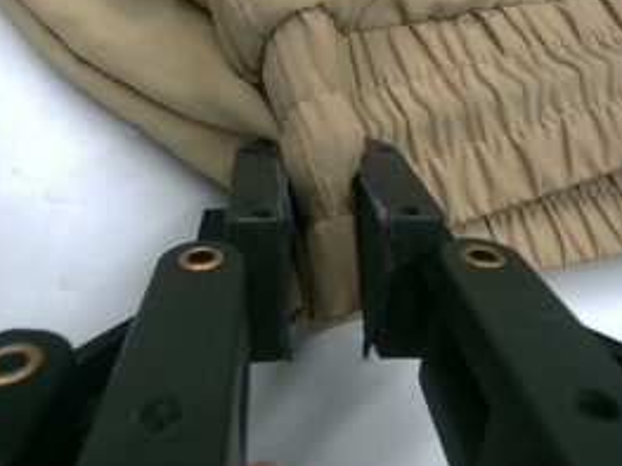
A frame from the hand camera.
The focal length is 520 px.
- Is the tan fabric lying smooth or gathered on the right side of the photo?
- Gathered into ruffles
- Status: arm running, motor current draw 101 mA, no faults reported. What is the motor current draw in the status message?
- The motor current draw is 101 mA.
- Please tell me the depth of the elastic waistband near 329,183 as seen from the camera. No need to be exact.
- about 9 centimetres
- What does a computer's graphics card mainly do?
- It mainly produces the images that are shown on the screen.
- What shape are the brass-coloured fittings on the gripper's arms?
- Round
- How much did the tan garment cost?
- The photo doesn't show what the garment cost, so I can't tell.
